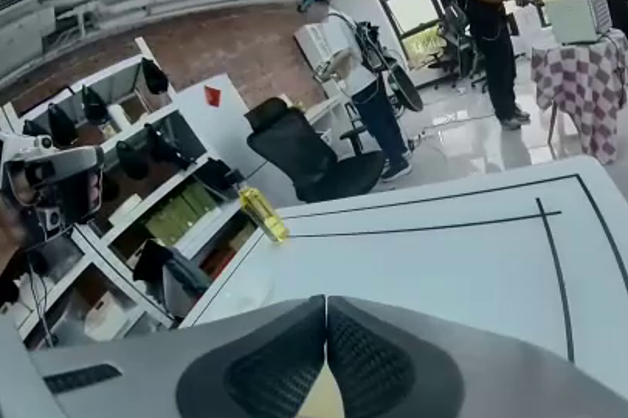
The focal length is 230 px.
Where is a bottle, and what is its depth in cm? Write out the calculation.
Pixel: (256, 206)
Edge pixels: (241, 189), (285, 237)
Apparent size = sqrt((285 - 241)^2 + (237 - 189)^2) = 65 px
Actual size: about 16.6 cm
Distance from the camera = focal length * actual size / apparent size = 230 * 16.6 / 65 = 58.7 cm
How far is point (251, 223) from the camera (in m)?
2.190
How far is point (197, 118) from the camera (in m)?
1.725
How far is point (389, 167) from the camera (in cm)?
221.3
